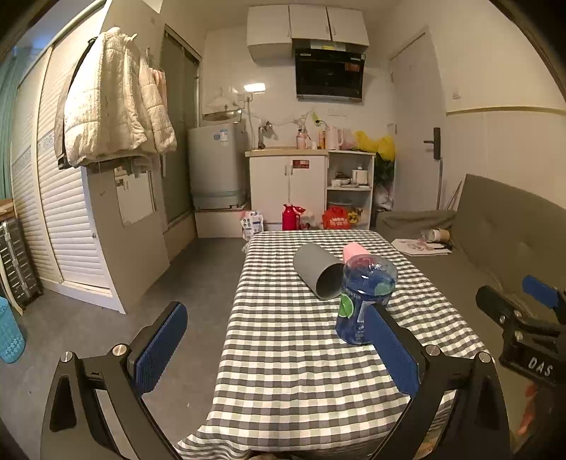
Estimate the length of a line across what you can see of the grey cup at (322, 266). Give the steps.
Real span ≈ 6.8 cm
Endpoints: (305, 284), (334, 255)
Apparent span = √((334 - 305)² + (284 - 255)²) = 41 px
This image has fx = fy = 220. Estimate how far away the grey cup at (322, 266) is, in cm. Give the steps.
Depth = focal length × real span / apparent span = 220 × 6.8 / 41 = 36.5 cm
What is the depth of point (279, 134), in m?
2.127
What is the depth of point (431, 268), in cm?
78.5
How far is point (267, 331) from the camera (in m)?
0.294
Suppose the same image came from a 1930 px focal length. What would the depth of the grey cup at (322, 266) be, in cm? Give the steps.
Depth = focal length × real span / apparent span = 1930 × 6.8 / 41 = 320.1 cm
